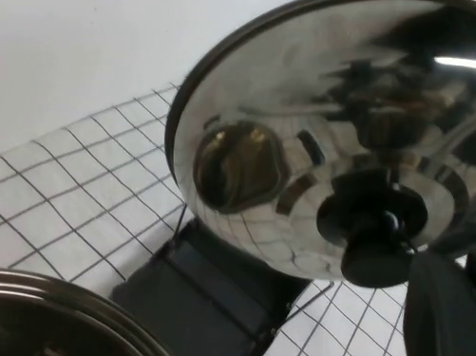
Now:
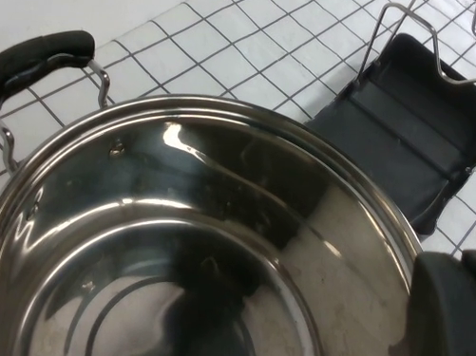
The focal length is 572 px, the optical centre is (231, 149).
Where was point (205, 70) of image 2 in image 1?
[13, 228]
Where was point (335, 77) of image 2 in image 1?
[152, 236]
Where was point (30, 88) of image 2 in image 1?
out of view
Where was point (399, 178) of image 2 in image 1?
[209, 341]
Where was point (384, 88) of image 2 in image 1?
[198, 248]
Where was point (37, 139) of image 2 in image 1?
out of view
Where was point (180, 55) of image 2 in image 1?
out of view
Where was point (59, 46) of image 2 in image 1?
out of view
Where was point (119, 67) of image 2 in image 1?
out of view
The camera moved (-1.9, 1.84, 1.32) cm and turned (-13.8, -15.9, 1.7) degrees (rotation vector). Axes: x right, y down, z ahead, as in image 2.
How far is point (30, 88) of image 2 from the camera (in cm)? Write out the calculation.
Match in image 1: out of view, so can't triangulate
Depth by eye ≈ 45.5 cm
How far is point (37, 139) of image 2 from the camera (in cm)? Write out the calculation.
Match in image 1: out of view, so can't triangulate
Depth by eye ≈ 43.4 cm
